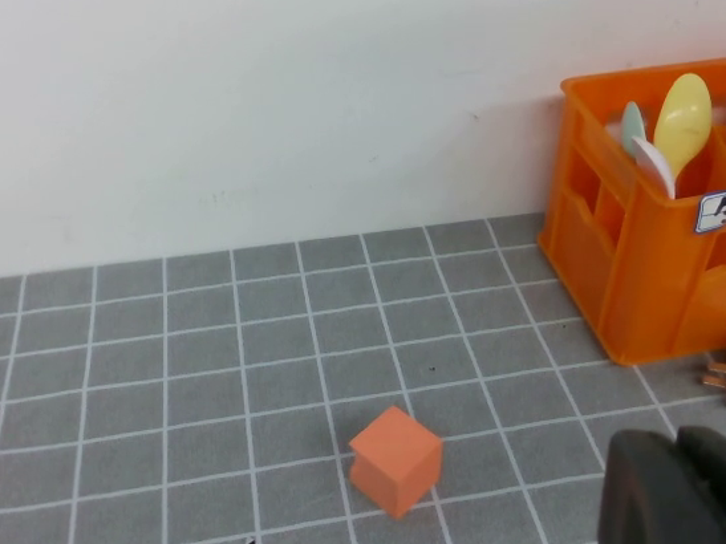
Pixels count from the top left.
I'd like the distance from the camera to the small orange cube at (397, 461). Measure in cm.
42.5
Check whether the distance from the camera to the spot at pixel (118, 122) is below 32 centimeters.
no
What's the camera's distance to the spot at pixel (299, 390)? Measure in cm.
51.1
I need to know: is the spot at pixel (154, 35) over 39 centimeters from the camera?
yes
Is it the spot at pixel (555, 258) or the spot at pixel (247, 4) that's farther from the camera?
spot at pixel (555, 258)
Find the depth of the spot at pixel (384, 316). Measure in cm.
56.1
